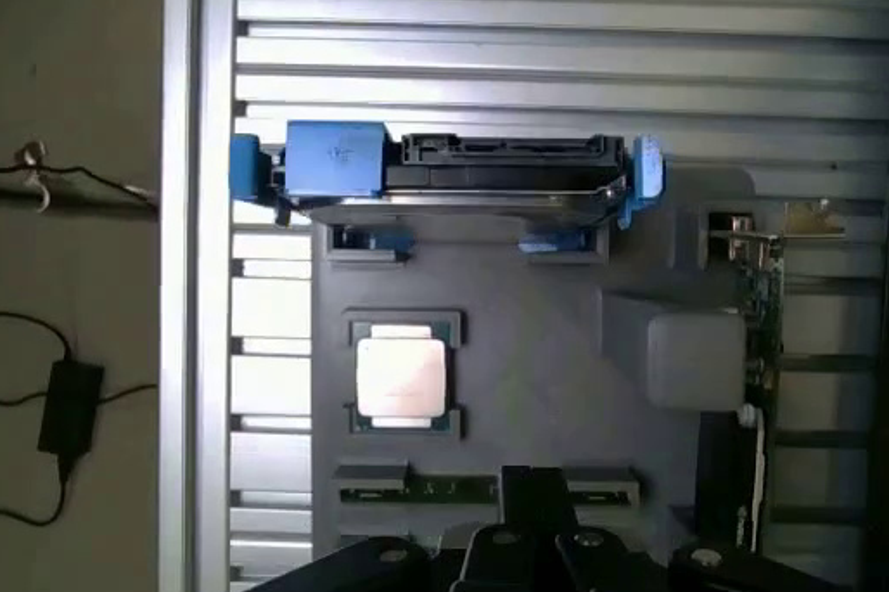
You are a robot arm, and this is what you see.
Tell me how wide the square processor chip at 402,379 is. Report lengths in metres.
0.043 metres wide.

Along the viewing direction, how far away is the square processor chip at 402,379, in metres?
I'd estimate 0.323 metres.

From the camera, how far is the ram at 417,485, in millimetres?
Roughly 334 millimetres from the viewpoint.

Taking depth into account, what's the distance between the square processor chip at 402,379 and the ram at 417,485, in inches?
2.2 inches or so.

